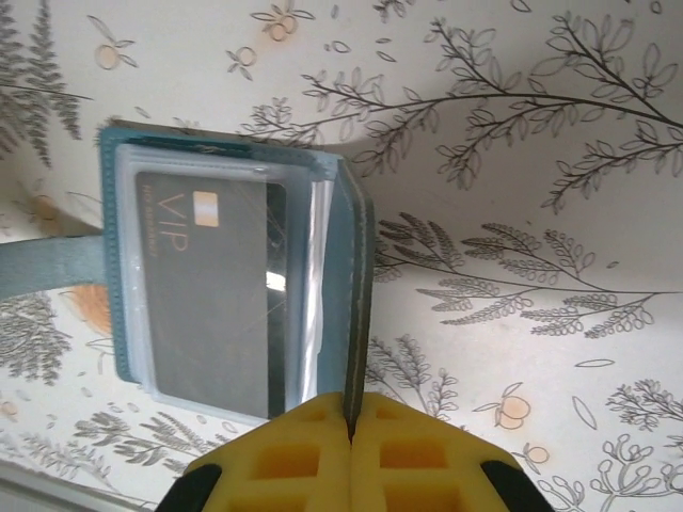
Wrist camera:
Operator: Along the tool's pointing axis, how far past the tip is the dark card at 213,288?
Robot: Still 54 mm.
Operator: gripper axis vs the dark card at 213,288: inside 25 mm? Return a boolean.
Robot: false
